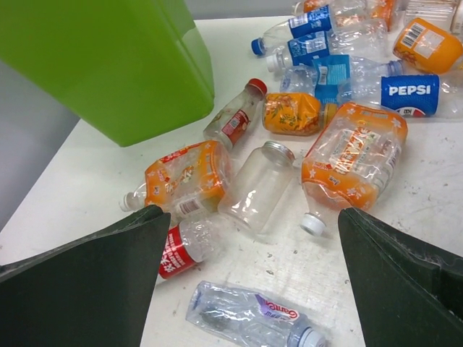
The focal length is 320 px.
If the camera had to face away from the orange bottle at 427,47, which way would it rotate, right or left? left
Should the camera swing left or right to carry the orange bottle at 427,47 away from the centre of the view? left
